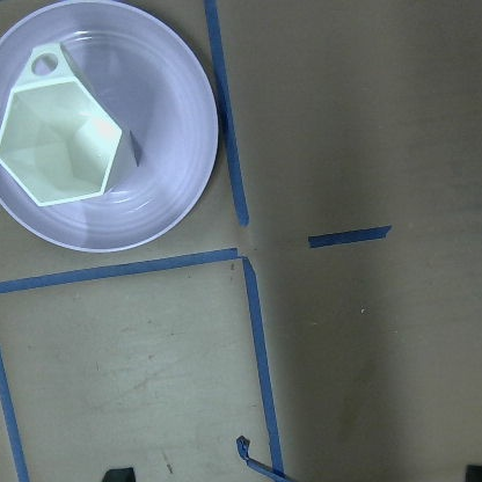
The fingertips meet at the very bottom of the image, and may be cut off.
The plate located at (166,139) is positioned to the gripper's left.
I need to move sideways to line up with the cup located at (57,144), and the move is 18.0 cm left.
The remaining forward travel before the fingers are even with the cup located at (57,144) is 29.5 cm.
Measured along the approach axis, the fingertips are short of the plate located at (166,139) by 31.4 cm.
